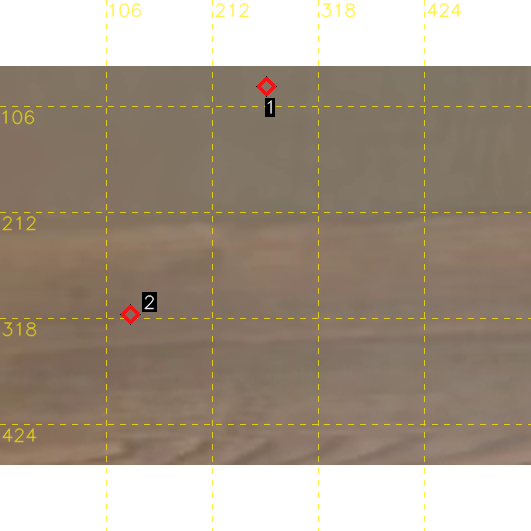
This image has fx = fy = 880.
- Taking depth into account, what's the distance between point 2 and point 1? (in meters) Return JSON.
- {"answer_m": 0.184}
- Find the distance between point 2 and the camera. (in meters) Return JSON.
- {"answer_m": 0.519}
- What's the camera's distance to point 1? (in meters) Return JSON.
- {"answer_m": 0.597}
